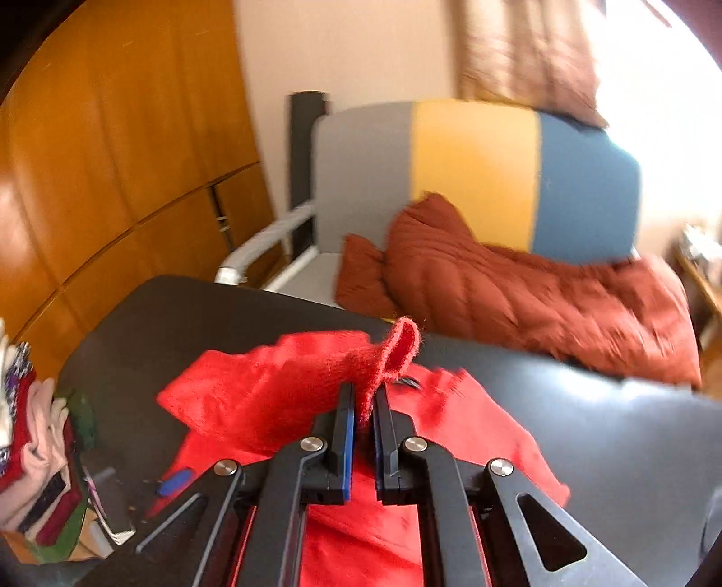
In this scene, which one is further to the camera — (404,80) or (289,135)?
(289,135)

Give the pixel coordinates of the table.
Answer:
[608, 428]

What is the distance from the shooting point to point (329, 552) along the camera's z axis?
195mm

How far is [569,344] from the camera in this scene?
35.4 centimetres

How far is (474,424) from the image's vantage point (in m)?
0.294

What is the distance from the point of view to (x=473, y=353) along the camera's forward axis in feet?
1.279

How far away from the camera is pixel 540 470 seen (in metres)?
0.231

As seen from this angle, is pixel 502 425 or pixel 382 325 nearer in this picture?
pixel 502 425

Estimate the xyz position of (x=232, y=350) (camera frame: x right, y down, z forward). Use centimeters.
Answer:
(-22.5, 6.3, 45.4)

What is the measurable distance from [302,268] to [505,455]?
35.94 inches

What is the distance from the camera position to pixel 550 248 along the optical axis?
681 mm

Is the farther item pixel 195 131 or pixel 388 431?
pixel 195 131

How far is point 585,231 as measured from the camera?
1.969ft

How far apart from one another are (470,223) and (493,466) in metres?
0.840

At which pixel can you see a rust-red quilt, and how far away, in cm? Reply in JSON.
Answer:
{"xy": [541, 297], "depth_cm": 52.4}

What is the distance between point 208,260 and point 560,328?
4.290ft

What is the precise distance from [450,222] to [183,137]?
1.093 metres

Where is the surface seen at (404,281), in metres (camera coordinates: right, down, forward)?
(0.102, -0.077, 0.619)

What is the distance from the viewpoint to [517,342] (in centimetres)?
43.4

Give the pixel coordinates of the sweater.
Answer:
(270, 393)
